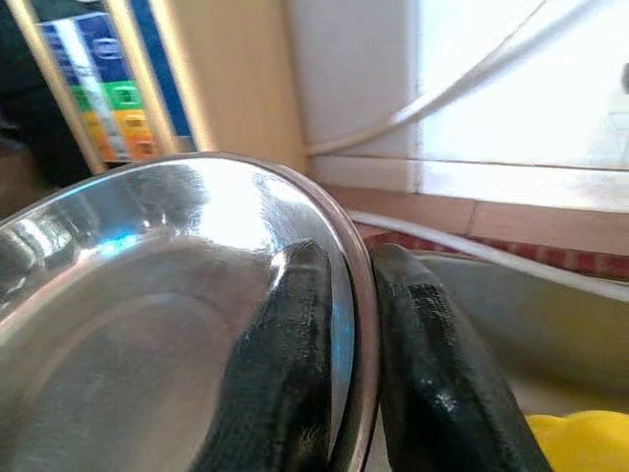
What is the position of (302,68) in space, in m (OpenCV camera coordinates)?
(-0.011, -0.158, 0.384)

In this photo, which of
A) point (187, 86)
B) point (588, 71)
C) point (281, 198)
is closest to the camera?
point (281, 198)

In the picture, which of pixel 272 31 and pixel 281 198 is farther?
pixel 272 31

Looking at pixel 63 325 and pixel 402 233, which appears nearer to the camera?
pixel 63 325

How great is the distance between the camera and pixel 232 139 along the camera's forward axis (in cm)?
27.5

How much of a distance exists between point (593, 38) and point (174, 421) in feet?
1.133

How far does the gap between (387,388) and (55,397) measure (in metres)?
0.134

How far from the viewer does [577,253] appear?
0.295 metres

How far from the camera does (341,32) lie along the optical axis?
35.0 centimetres

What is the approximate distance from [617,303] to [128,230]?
313 mm

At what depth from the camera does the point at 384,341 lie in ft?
0.240

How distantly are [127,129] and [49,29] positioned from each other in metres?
0.076

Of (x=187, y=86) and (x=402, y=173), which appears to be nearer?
(x=187, y=86)

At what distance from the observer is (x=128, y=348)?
0.487 feet

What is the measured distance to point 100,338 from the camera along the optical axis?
0.156m

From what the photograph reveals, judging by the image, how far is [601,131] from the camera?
0.993ft

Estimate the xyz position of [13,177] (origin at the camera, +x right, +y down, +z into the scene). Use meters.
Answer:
(-0.258, -0.044, 0.335)

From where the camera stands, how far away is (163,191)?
0.552 ft

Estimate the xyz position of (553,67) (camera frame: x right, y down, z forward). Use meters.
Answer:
(0.182, -0.122, 0.293)

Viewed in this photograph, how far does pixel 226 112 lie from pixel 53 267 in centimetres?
14.4

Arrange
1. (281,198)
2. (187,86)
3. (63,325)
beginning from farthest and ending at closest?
1. (187,86)
2. (63,325)
3. (281,198)

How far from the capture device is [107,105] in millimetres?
273

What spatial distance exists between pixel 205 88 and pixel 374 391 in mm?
227
